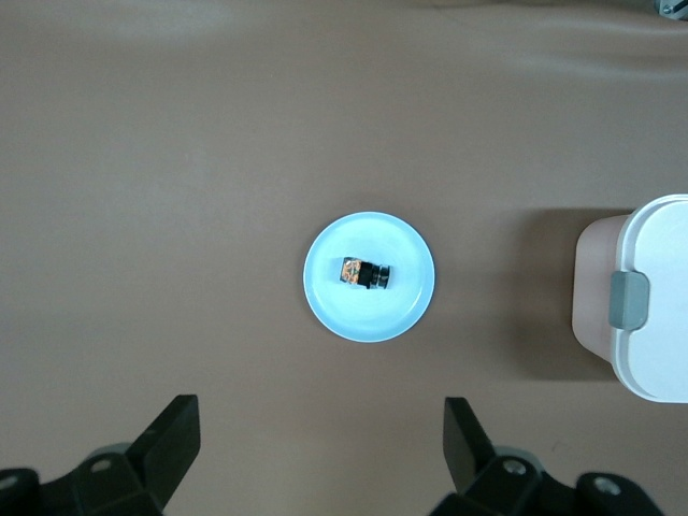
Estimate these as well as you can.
Operator: Work out whether the light blue plate near 334,306 or the white box near 656,356 is the more distant one.
Robot: The light blue plate
Operator: How far off is the orange switch near 364,274 from whoever took this picture? Report lengths in millimetres.
Robot: 578 millimeters
Operator: Does the point at 100,269 fall at a range of less than 1000 millimeters from the camera?
Robot: Yes
Operator: Along the viewing direction, how far away is the point at 635,399? Report lengths in millimetres.
Robot: 628 millimeters
Operator: Depth reading at the point at 299,267? Report lengths in millimetres.
Robot: 608 millimeters
Operator: From this vantage point, how far off is the point at 76,271? Report lengths in millimetres.
Robot: 603 millimeters
Operator: Let me check the distance from the orange switch near 364,274 to the white box near 656,356. Report lengths in millimetres.
Robot: 354 millimeters
